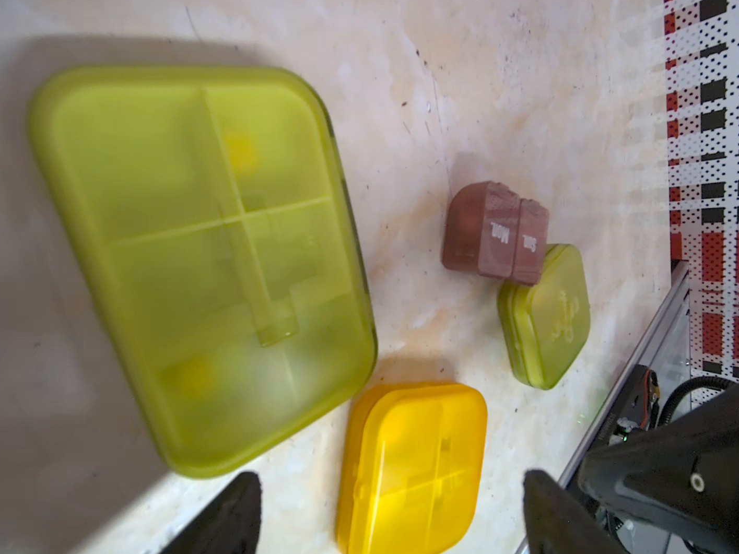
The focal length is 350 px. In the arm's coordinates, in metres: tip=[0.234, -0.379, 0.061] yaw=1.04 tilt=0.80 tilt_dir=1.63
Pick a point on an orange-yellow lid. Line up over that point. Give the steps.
Orange-yellow lid: at (417, 426)
Going straight down, the gripper lands at: (304, 428)
Error right in the picture ≈ 0.041 m
Error up in the picture ≈ -0.005 m
Picture right, in the arm's axes = (cos(yaw), sin(yaw)) = (cos(1.04), sin(1.04)) = (0.506, 0.862)
Picture up, in the arm's axes = (-sin(yaw), cos(yaw)) = (-0.862, 0.506)
Move = error right * picture right + error up * picture up = 0.041 * (0.506, 0.862) + (-0.005) * (-0.862, 0.506) = (0.025, 0.033) m
New position = tip + move = (0.234, -0.379) + (0.025, 0.033) = (0.259, -0.346) m
Length of the move = sqrt(0.025^2 + 0.033^2) = 0.041 m
Lined up before the move (within 0.02 m)? 0.041 >= 0.02, so no
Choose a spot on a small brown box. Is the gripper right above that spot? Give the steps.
Small brown box: at (483, 212)
Going straight down, the gripper lands at: (304, 428)
Error right in the picture ≈ 0.072 m
Error up in the picture ≈ 0.078 m
Picture right, in the arm's axes = (cos(yaw), sin(yaw)) = (cos(1.04), sin(1.04)) = (0.506, 0.862)
Picture up, in the arm's axes = (-sin(yaw), cos(yaw)) = (-0.862, 0.506)
Move = error right * picture right + error up * picture up = 0.072 * (0.506, 0.862) + 0.078 * (-0.862, 0.506) = (-0.031, 0.102) m
New position = tip + move = (0.234, -0.379) + (-0.031, 0.102) = (0.203, -0.277) m
Length of the move = sqrt((-0.031)^2 + 0.102^2) = 0.107 m
Lined up (within 0.02 m)? 0.107 >= 0.02, so no
